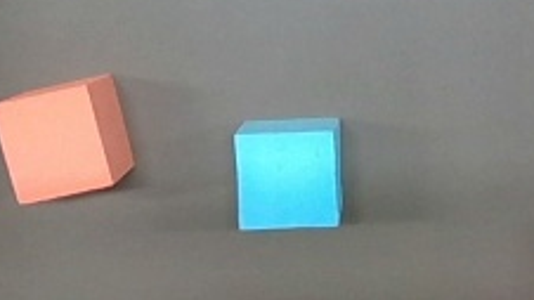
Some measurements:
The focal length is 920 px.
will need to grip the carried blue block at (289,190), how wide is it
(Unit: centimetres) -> 6.1
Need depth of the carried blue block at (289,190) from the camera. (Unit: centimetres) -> 54.5
